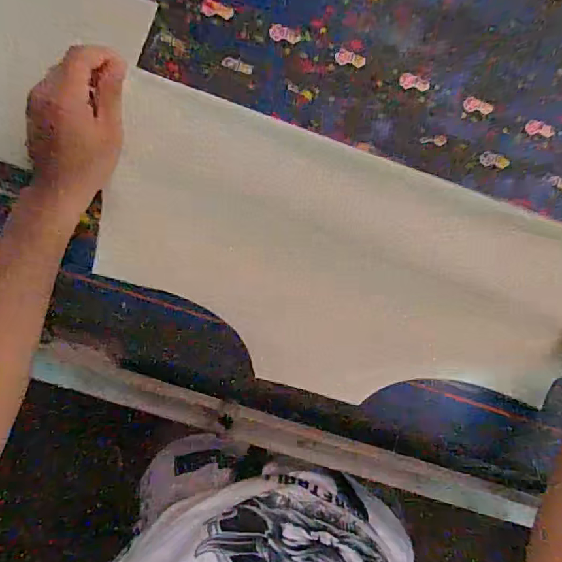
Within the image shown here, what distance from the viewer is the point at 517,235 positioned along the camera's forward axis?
0.513m

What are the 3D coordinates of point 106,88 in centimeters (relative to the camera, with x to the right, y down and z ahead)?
(-15.7, -17.0, 43.0)

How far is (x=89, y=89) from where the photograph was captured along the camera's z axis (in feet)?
1.378

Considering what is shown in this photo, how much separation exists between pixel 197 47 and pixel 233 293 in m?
0.269

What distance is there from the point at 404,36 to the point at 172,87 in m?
0.270

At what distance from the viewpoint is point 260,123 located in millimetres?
490

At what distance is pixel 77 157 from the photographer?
430 millimetres

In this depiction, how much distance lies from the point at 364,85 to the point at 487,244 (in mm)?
223

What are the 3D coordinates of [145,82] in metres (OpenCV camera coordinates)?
(-0.129, -0.187, 0.457)

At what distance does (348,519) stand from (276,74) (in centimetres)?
48.4

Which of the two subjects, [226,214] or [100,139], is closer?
[100,139]

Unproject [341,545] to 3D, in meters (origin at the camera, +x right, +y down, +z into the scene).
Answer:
(0.053, 0.233, 0.388)

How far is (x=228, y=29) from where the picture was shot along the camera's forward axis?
53.4 centimetres

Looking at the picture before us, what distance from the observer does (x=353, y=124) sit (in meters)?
0.538

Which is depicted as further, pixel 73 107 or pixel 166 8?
pixel 166 8

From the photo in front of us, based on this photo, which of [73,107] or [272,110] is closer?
[73,107]

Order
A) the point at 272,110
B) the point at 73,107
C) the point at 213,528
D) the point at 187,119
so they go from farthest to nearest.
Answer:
the point at 272,110 → the point at 187,119 → the point at 73,107 → the point at 213,528

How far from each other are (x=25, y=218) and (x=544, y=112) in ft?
1.846

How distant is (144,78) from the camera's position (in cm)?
45.4

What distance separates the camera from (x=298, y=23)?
54.2cm

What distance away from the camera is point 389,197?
0.535 metres

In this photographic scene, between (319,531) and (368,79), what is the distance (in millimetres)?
475

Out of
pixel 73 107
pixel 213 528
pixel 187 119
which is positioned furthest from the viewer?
pixel 187 119
